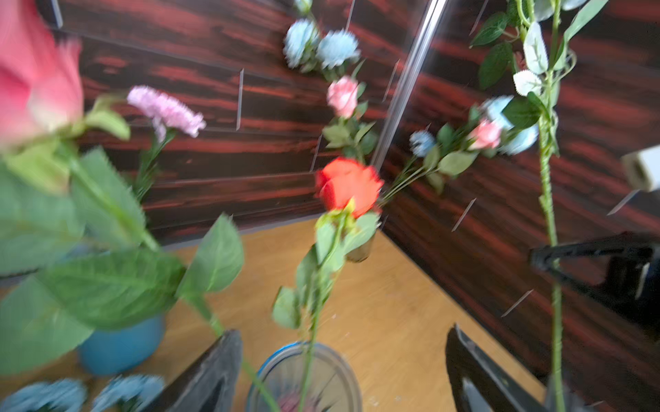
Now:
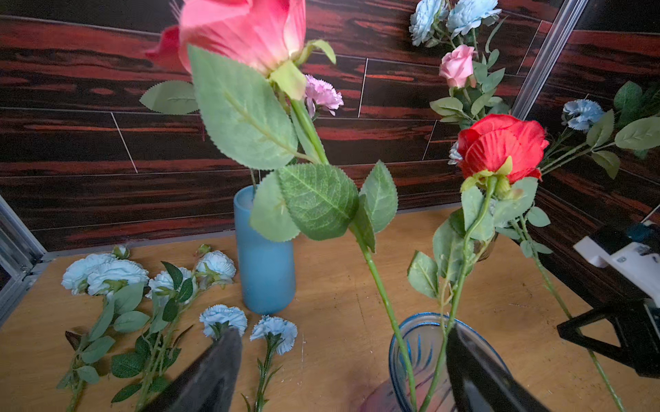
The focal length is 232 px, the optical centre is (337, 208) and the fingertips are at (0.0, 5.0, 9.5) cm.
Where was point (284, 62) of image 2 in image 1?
[39, 141]
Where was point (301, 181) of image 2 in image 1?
[86, 276]
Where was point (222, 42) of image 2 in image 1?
out of view
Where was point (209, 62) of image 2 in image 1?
out of view
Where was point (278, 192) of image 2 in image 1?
[47, 297]
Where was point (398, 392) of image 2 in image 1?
out of view
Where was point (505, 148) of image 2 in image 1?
[349, 190]
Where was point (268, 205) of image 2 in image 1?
[20, 324]
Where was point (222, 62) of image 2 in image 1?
out of view
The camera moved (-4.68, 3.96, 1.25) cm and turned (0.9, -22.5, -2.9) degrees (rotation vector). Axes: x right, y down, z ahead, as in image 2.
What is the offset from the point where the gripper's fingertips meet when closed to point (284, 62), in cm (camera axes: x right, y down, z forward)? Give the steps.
In image 1: (39, 141)
Lens distortion: small
With the camera's turn undone = (39, 141) rotated by (-0.9, 22.5, 2.9) degrees = (208, 155)
Disparity in y = 155 − 62 = 93 px
Pixels from centre = 155 − 208 = -53 px
Depth = (focal length × move down − pixels from centre × move ahead) ÷ disparity = (232 × 3.96 − (-53) × 1.25) ÷ 93 = (918.72 − (-66.25)) ÷ 93 = 984.97 ÷ 93 = 10.6 cm
Right of the camera ≈ -2.5 cm
Down from the camera ≈ -6.3 cm
From the fingertips = (right, down, depth) − fingertips = (-2.5, -6.3, 10.6) − (0.0, 5.0, 9.5) = (-2.5, -11.3, 1.1) cm
If I closed now, would that point be between the fingertips? no
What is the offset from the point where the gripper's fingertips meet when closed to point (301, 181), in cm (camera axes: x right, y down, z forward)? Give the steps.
In image 1: (86, 276)
Lens distortion: small
With the camera's turn undone = (86, 276) rotated by (-0.9, 22.5, 2.9) degrees = (227, 254)
Disparity in x = 227 − 301 = -74 px
Pixels from centre = 227 − 337 = -110 px
Depth = (focal length × move right − pixels from centre × move ahead) ÷ disparity = (232 × (-4.68) − (-110) × 1.25) ÷ (-74) = (-1085.76 − (-137.5)) ÷ (-74) = -948.26 ÷ (-74) = 12.8 cm
Right of the camera = (x − centre x) × depth ÷ focal length = (301 − 337) × 12.8 ÷ 232 = -2.0 cm
Down from the camera = (y − centre y) × depth ÷ focal length = (181 − 208) × 12.8 ÷ 232 = -1.5 cm
From the fingertips = (right, down, depth) − fingertips = (-2.0, -1.5, 12.8) − (0.0, 5.0, 9.5) = (-2.0, -6.5, 3.3) cm
If I closed now, would that point be between the fingertips? no
